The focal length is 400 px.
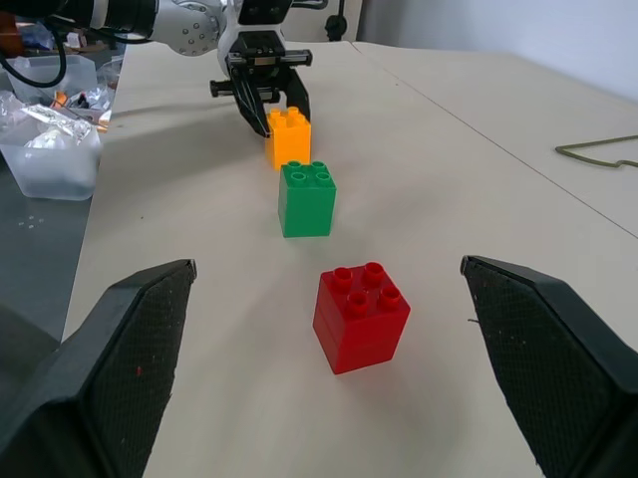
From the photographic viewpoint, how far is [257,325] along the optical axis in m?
0.20

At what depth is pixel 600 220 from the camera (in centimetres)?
31.5

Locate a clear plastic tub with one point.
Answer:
(55, 153)

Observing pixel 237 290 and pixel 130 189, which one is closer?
pixel 237 290

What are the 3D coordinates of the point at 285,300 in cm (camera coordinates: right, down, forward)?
(-1.4, 3.4, 21.6)

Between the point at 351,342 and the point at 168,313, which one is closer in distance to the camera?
the point at 168,313

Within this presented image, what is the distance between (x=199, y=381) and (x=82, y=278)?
99 mm

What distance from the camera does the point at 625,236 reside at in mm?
299

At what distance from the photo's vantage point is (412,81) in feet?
1.96

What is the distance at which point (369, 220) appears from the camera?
0.28 metres

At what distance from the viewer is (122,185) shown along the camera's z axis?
29.3 centimetres

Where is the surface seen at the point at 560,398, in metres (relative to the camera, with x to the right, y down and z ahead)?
(0.043, 0.028, 0.066)

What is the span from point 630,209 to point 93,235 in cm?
42.4

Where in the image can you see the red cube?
(361, 315)

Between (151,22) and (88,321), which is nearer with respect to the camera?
(88,321)

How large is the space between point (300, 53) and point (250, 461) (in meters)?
0.34

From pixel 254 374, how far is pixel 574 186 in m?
0.34

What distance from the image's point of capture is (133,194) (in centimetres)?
28.5

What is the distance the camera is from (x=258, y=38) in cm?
35.5
